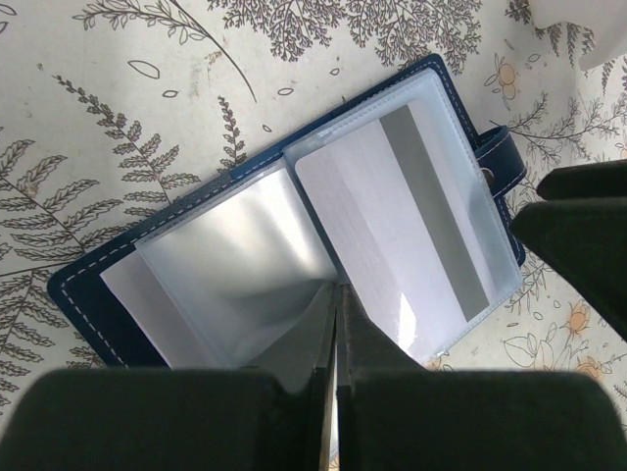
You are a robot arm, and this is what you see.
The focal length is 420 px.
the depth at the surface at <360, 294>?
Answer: 6 inches
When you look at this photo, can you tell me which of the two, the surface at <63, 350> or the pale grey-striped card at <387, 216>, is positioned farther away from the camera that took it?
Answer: The pale grey-striped card at <387, 216>
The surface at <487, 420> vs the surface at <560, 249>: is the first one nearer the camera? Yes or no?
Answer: Yes
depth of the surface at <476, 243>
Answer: 6 inches
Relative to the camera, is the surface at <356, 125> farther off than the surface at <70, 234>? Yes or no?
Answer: Yes
